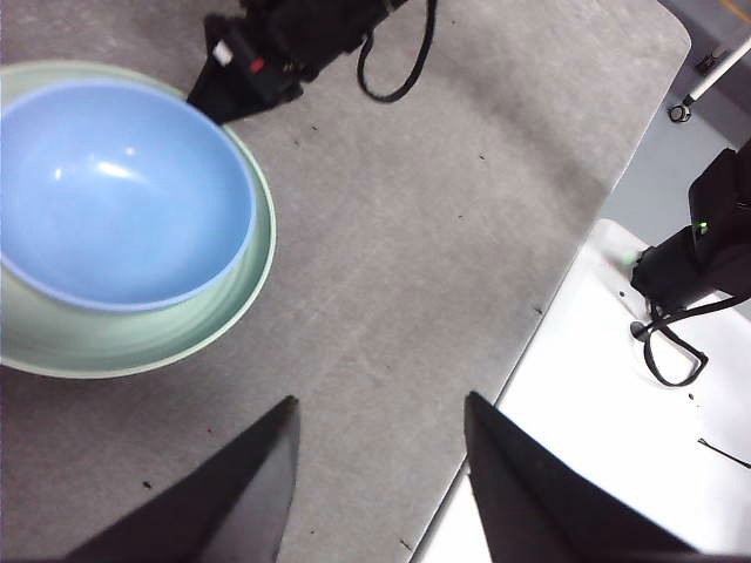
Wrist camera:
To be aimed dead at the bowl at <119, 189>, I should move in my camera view up.
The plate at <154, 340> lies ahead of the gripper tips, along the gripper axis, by 16.1 centimeters.
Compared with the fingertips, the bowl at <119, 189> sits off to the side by 16.0 centimeters to the left.
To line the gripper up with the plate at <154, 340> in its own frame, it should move 12.8 centimeters to the left and 6.3 centimeters down.
